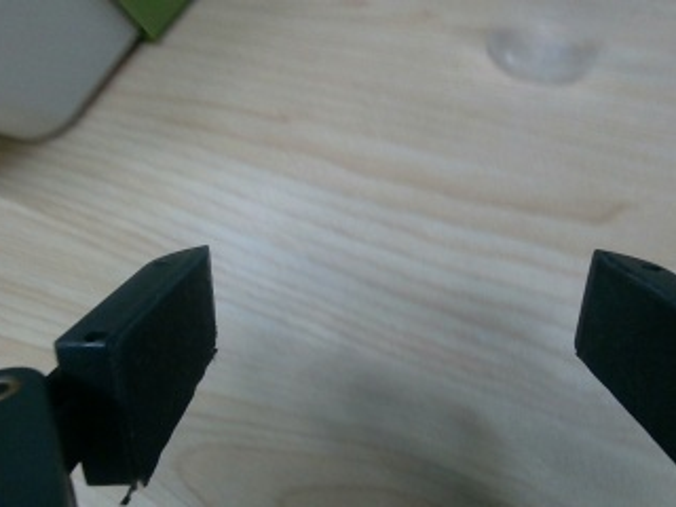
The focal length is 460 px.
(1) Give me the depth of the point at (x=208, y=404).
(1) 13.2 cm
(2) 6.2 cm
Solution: (1)
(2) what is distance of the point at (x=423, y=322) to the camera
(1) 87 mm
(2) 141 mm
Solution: (2)
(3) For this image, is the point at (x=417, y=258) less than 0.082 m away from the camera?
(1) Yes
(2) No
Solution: (2)
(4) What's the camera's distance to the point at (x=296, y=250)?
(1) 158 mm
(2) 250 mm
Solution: (1)
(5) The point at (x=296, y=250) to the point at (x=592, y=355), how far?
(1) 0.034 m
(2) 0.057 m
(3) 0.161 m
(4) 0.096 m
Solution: (4)
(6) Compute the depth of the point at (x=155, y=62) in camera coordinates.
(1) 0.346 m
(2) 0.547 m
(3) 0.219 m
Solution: (3)
